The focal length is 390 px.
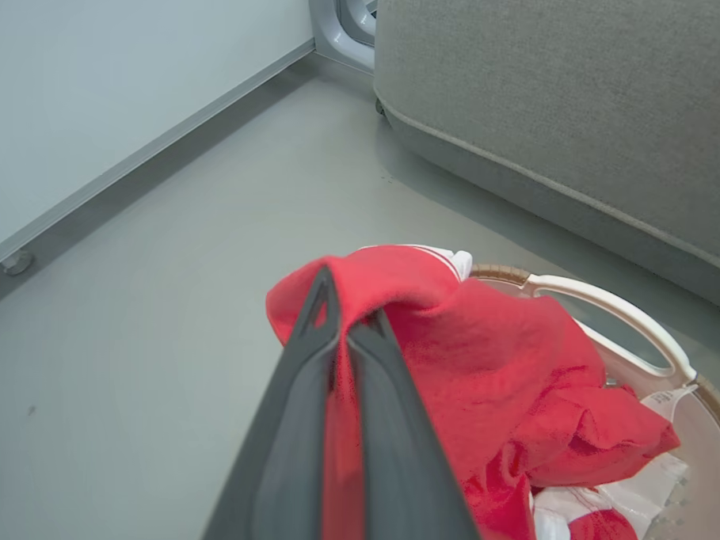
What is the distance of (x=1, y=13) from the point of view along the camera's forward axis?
283mm

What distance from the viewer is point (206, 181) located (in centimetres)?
51.6

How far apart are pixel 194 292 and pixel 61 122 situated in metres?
0.22

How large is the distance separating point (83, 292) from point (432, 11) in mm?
466

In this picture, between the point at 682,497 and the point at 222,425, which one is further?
the point at 222,425

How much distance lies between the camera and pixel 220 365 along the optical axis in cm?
38.2

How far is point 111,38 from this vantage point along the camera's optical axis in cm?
36.3

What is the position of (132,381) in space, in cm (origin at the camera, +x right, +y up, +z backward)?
(-22.6, -11.2, -37.2)

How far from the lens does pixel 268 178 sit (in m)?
0.52

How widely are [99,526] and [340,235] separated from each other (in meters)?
0.36

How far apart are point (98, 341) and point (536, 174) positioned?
47.3 centimetres

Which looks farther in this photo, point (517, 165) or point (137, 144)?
point (137, 144)

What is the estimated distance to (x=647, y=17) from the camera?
9.73 inches

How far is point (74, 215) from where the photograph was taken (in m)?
0.49

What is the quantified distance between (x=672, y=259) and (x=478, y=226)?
0.18 m

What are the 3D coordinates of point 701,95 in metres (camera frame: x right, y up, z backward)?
(0.221, 0.113, -0.253)

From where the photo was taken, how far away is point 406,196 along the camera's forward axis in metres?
0.50

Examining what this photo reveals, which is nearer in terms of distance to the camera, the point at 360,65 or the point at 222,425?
the point at 222,425

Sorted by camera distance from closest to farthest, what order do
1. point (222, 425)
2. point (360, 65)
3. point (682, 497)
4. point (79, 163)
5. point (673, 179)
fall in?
point (682, 497)
point (673, 179)
point (222, 425)
point (79, 163)
point (360, 65)

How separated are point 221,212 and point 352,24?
0.36 meters

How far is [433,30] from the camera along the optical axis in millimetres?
335

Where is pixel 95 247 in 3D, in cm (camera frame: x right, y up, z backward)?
(-33.1, 2.8, -46.0)

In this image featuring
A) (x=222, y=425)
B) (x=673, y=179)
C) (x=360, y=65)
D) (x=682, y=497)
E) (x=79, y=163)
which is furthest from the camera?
(x=360, y=65)
